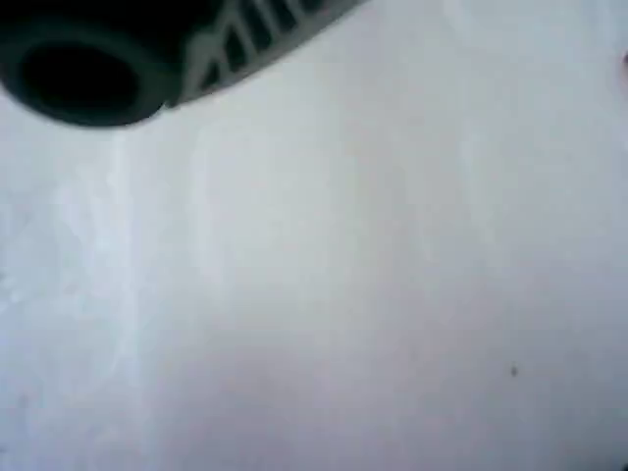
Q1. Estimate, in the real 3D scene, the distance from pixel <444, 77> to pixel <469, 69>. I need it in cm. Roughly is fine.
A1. Approximately 1 centimetre.

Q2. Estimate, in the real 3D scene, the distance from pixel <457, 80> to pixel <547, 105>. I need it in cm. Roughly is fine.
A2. Approximately 4 centimetres.

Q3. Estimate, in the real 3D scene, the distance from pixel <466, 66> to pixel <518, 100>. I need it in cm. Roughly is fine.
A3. Approximately 3 centimetres.

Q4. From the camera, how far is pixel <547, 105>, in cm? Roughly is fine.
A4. I'd say 19 centimetres.

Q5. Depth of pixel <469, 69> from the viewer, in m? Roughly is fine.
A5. Roughly 0.19 metres.

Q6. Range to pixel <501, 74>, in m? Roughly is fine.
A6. Its depth is about 0.19 metres.

